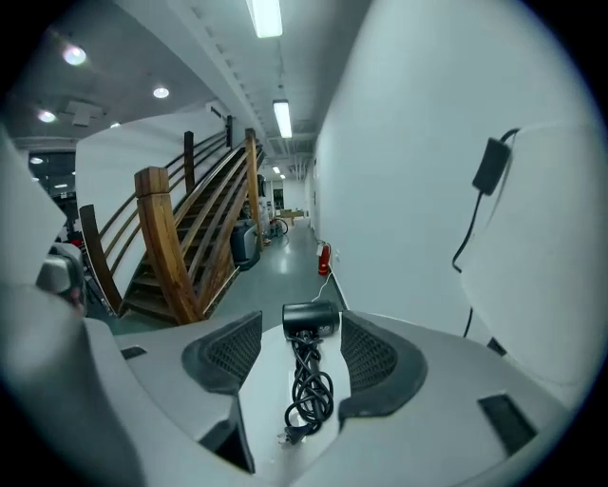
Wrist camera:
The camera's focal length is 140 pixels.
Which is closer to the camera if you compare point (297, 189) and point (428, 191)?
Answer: Point (428, 191).
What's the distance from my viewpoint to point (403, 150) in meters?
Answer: 0.44 metres.
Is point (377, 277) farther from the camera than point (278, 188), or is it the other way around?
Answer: Point (278, 188).
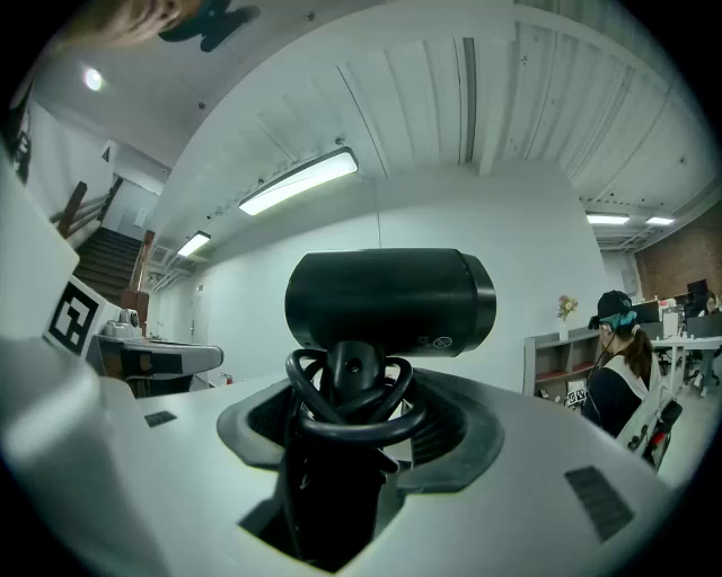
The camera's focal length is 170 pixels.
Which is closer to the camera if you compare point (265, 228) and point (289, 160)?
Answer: Point (289, 160).
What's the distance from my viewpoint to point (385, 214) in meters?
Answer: 1.42 metres.
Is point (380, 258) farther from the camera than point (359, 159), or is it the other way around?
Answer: Point (359, 159).
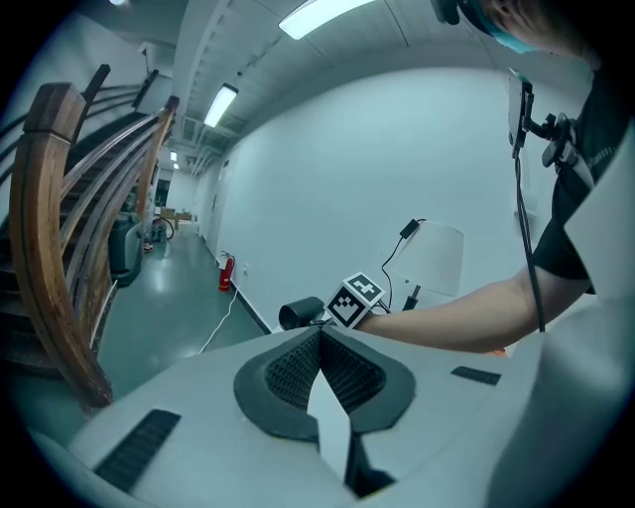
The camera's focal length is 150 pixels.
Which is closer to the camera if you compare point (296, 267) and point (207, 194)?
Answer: Point (296, 267).
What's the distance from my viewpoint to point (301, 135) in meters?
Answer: 1.03 metres.
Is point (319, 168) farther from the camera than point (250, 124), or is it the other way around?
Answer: Point (250, 124).
